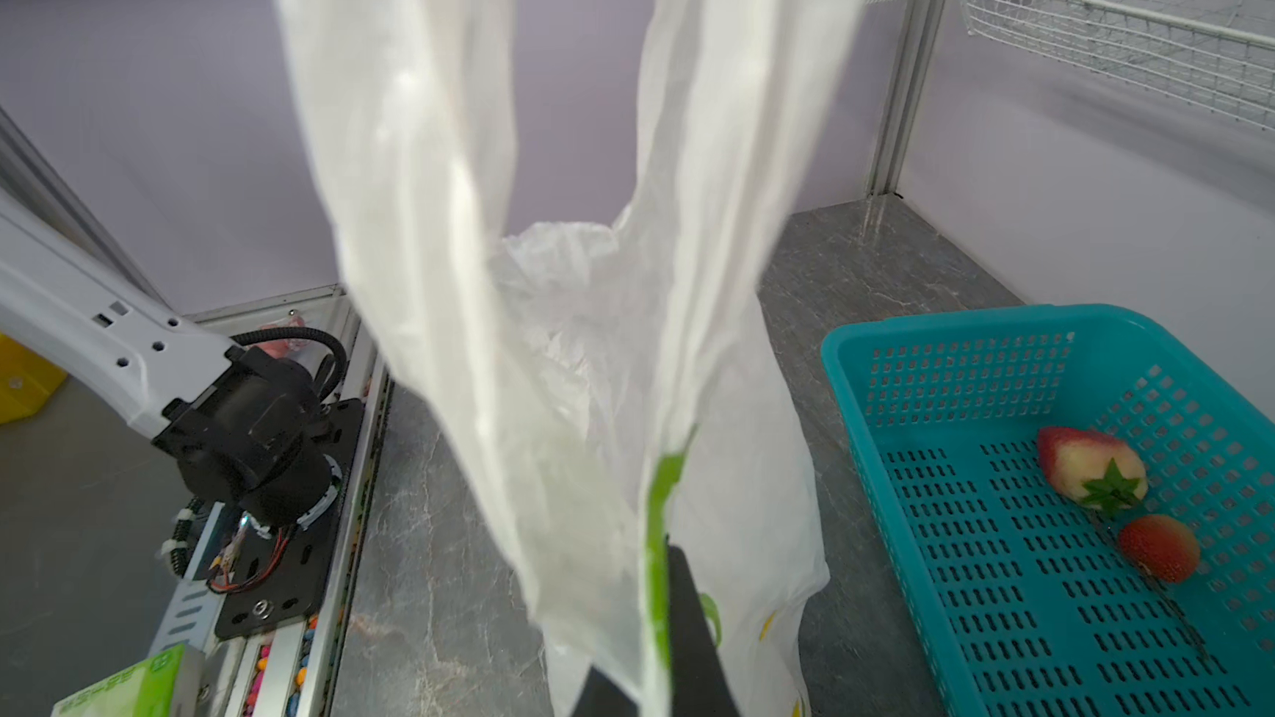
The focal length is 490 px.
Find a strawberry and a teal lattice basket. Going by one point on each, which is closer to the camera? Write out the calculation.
Strawberry: pixel (1091, 466), depth ≈ 36.3 cm
Teal lattice basket: pixel (1066, 665), depth ≈ 31.8 cm
Compare the depths: 31.8 < 36.3
Answer: teal lattice basket
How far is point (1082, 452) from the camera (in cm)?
36.9
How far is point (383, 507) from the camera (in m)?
0.44
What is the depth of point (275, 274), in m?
0.64
